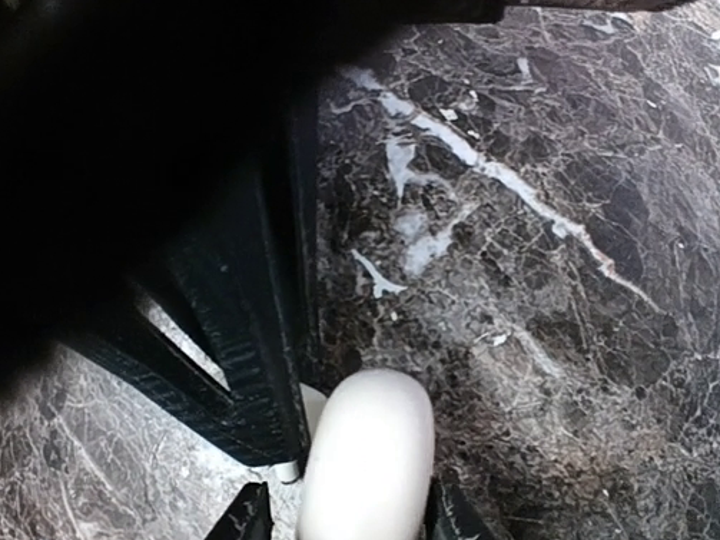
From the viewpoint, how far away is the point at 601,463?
0.364 ft

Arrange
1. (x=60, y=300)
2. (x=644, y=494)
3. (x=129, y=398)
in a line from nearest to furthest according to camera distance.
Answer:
1. (x=60, y=300)
2. (x=644, y=494)
3. (x=129, y=398)

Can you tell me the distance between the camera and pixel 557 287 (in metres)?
0.126

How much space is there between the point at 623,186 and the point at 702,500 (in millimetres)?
94

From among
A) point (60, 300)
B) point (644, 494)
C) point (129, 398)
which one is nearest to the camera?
point (60, 300)

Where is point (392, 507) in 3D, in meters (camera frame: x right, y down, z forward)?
(0.006, 0.045, 0.086)

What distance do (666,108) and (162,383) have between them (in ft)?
0.556

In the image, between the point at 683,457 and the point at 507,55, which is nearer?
the point at 683,457

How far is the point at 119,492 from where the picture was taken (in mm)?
123

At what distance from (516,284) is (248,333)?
0.254ft

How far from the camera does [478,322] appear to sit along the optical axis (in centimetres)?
12.6

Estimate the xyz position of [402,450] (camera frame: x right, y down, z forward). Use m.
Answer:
(0.008, 0.035, 0.090)

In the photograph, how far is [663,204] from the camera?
0.129m

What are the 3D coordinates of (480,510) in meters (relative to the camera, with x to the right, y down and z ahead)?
(0.031, 0.061, 0.112)

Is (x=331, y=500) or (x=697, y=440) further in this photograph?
(x=697, y=440)

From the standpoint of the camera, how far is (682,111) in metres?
0.137

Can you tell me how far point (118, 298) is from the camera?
0.295ft

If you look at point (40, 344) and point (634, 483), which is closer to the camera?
point (634, 483)

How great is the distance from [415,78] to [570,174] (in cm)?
5.8

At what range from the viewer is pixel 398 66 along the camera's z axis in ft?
0.504

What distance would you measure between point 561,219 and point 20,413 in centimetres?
18.3

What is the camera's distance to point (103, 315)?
0.286ft

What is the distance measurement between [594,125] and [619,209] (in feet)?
0.097
